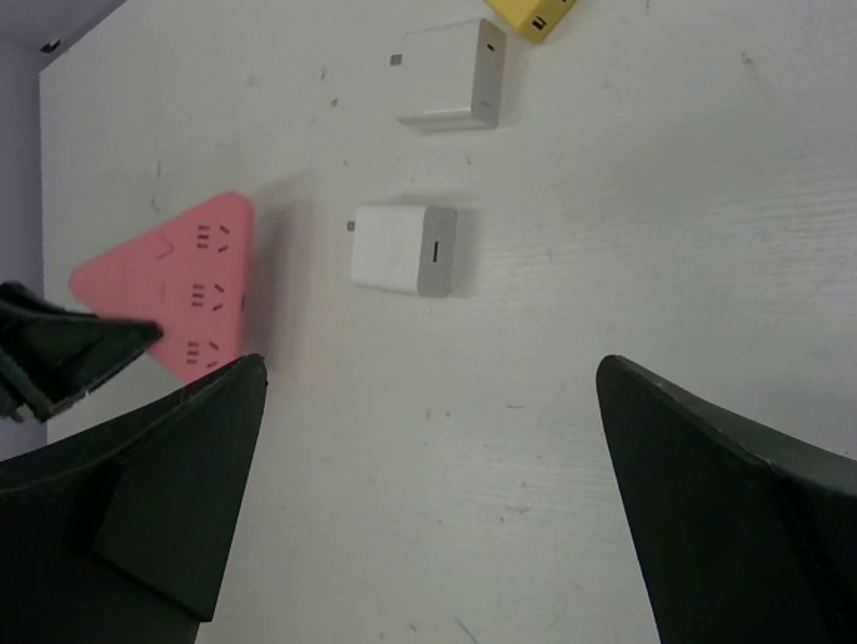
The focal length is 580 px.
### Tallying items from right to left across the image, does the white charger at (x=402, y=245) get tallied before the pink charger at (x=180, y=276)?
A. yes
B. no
A

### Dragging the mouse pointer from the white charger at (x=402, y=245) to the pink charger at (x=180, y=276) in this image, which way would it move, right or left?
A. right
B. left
B

